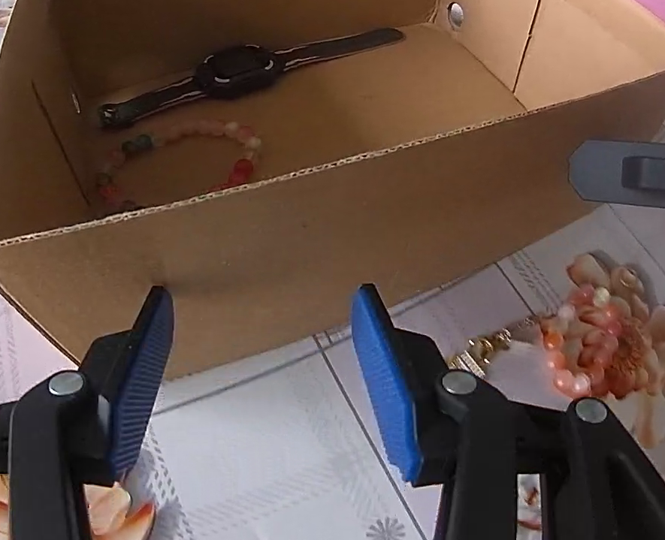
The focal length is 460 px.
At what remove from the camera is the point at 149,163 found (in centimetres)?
25.0

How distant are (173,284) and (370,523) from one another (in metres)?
0.123

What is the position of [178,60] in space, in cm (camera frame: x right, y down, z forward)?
(-10.8, -14.7, 28.9)

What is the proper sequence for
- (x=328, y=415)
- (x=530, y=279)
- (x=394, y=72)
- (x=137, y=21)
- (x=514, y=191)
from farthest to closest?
(x=394, y=72), (x=137, y=21), (x=530, y=279), (x=328, y=415), (x=514, y=191)

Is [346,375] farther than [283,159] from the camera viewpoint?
No

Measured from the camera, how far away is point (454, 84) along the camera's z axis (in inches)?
11.93

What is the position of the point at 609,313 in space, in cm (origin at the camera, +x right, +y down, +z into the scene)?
(14.9, 3.0, 21.6)

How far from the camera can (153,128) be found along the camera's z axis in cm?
26.4

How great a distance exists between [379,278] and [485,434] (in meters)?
0.109

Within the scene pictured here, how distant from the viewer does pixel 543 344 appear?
209mm

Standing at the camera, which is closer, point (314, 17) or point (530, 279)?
point (530, 279)

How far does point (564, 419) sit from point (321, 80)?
276 mm

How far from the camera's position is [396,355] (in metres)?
0.098

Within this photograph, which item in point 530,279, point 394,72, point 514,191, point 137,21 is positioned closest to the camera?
point 514,191

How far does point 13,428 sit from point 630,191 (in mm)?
175

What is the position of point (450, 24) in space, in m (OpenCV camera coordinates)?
(0.104, -0.195, 0.332)

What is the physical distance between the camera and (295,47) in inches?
12.61

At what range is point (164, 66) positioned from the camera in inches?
11.34

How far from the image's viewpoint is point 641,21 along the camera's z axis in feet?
0.587

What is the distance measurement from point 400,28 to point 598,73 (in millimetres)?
182

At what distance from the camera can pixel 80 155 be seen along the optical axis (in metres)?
0.227

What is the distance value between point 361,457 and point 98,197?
19.2 cm
